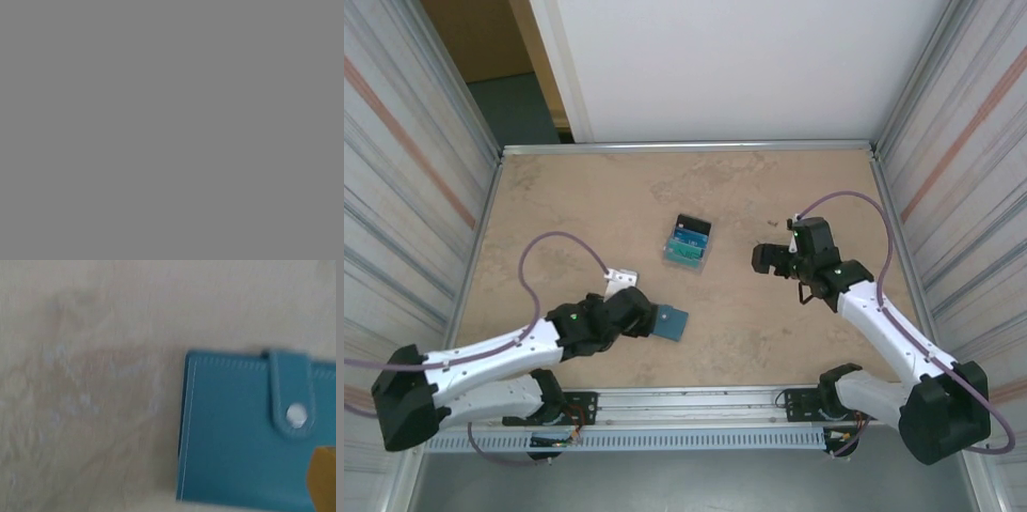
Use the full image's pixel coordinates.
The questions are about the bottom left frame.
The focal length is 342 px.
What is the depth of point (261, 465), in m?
0.162
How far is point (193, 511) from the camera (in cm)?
17.4
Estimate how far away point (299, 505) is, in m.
0.156
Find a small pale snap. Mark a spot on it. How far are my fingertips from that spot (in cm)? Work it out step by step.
Where the fingertips would meet: at (135, 465), depth ≈ 9.4 cm
Small pale snap: at (295, 413), depth ≈ 16.2 cm
Forward = object depth - fingertip depth = 16.2 - 9.4 = 6.8 cm
Right of the fingertips ≈ 7.7 cm
Down from the fingertips ≈ 0.1 cm
Total distance = sqrt(forward^2 + right^2 + down^2) = sqrt(6.8^2 + 7.7^2 + 0.1^2) = 10.3 cm
